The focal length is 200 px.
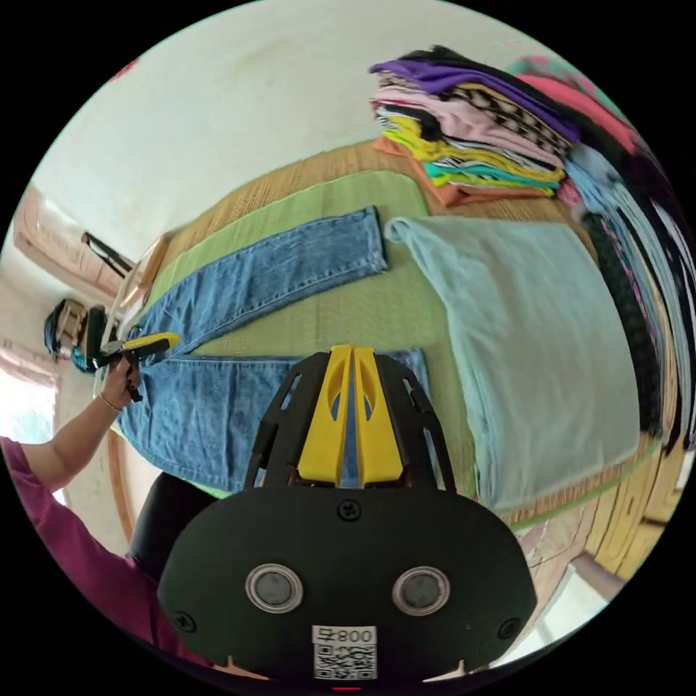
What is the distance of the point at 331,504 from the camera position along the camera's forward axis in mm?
46

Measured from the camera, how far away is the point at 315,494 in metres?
0.048

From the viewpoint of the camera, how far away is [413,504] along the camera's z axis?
0.148 feet

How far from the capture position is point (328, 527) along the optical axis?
4.1cm

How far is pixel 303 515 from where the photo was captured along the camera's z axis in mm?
43

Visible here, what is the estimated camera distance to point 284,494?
4.7cm

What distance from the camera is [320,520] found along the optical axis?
0.138 feet

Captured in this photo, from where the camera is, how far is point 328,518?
4.3cm

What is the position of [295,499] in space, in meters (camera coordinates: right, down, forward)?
(-0.015, 0.039, 0.046)

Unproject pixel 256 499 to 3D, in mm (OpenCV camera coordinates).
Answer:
(-27, 40, 45)

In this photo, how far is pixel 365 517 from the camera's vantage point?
1.69 inches
